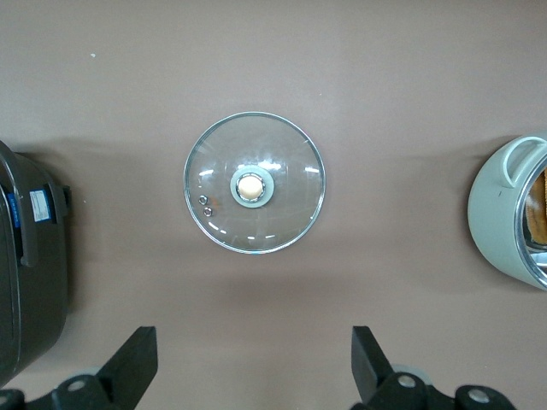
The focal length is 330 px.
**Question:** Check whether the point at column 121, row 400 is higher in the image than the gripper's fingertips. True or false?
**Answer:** False.

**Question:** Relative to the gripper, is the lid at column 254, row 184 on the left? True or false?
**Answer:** true

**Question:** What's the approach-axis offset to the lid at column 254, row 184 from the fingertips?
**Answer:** Around 34.9cm forward.

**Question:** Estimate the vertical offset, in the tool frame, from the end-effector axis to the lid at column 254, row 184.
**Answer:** Estimate: 6.9cm up.

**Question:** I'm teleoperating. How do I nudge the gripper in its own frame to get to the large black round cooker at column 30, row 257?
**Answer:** Move 33.2cm to the left, 3.1cm down and 29.0cm forward.

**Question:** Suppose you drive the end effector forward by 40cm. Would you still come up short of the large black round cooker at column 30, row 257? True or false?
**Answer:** false

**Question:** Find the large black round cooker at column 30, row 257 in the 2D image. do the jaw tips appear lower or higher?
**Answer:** In the 2D image, the jaw tips appear lower than the large black round cooker at column 30, row 257.

